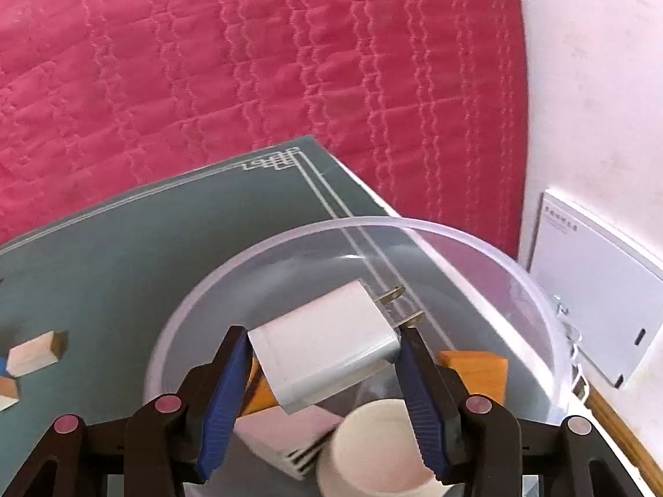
- For someone facing the lens head-on, which arm, right or left, could reach the orange block located at 483,371 without crossing their body?
- Left.
- If the orange block located at 483,371 stays put and the white adapter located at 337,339 is nudged so they separate, which way is the white adapter nudged, right or left, as the camera sees it?
- Left.
